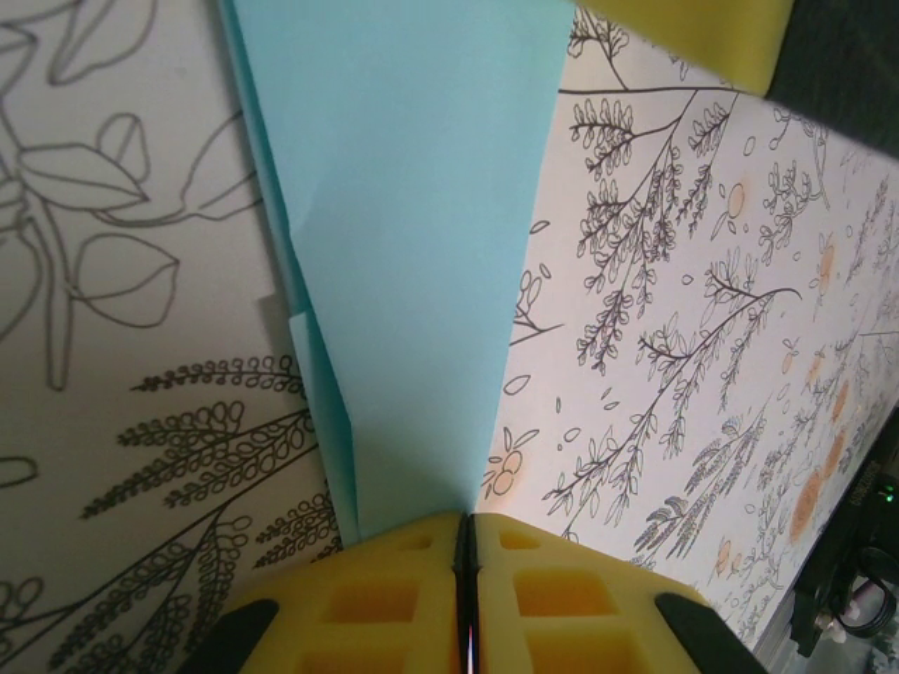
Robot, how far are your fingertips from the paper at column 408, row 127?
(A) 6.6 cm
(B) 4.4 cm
(A) 6.6 cm
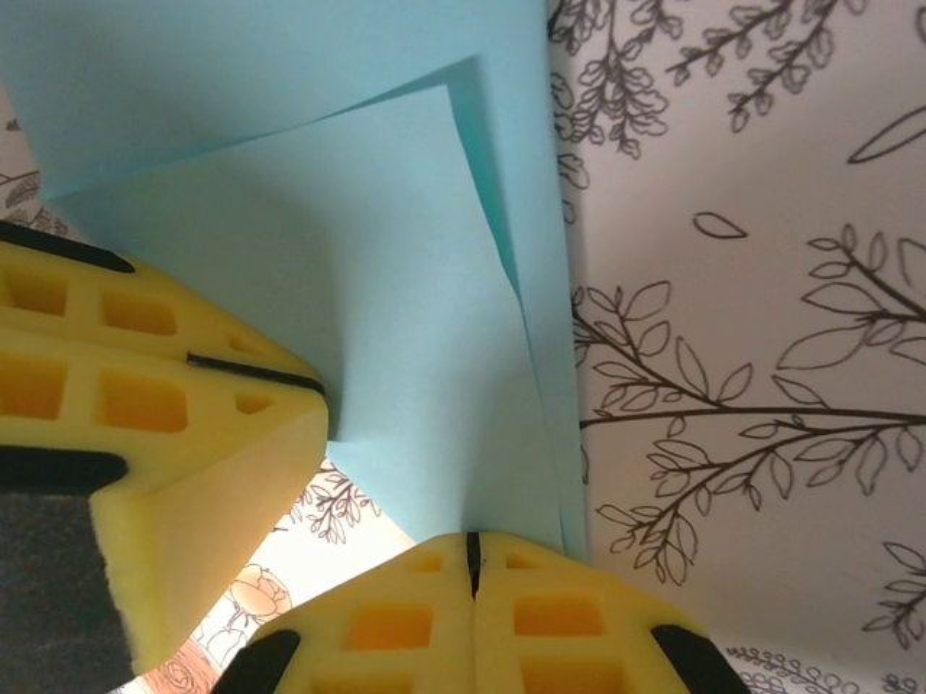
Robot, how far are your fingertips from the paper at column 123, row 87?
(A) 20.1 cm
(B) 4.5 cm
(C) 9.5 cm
(C) 9.5 cm
